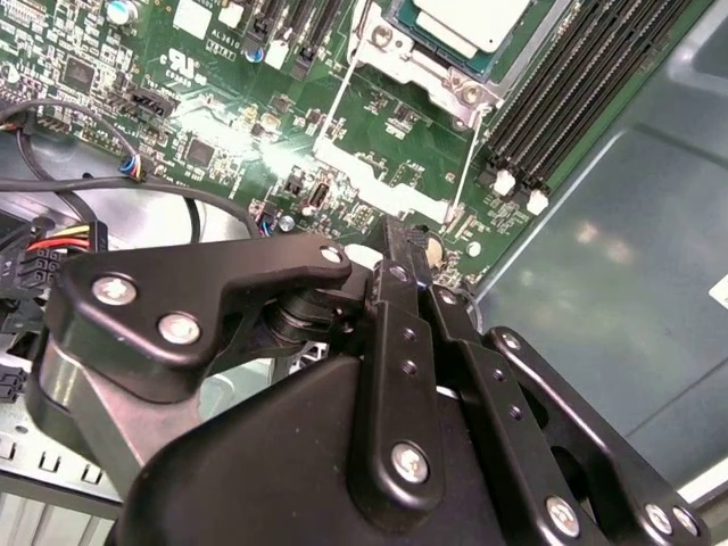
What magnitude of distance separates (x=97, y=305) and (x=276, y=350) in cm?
4.8

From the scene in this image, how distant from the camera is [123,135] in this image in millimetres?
209

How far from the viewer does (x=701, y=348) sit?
0.13 metres

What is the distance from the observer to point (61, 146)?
224 mm

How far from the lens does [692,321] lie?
0.457 ft

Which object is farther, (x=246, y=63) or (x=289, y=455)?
(x=246, y=63)

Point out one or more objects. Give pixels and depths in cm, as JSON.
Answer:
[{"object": "cpu cover", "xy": [443, 71], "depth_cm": 19.2}]

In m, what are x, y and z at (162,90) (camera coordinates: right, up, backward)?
(-0.089, 0.080, -0.199)

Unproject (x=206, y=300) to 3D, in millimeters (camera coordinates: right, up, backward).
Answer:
(-27, -5, -79)

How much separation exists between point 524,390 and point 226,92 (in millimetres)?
174

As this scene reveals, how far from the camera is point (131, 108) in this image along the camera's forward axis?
20.2cm

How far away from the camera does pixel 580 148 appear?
216 millimetres

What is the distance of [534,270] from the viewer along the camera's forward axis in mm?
222

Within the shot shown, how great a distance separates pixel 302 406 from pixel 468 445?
3.3 cm

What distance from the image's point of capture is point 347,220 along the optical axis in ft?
0.77

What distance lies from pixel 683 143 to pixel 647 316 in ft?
0.23

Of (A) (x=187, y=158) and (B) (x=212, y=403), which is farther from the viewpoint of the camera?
(A) (x=187, y=158)

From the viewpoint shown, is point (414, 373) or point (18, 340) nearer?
point (414, 373)
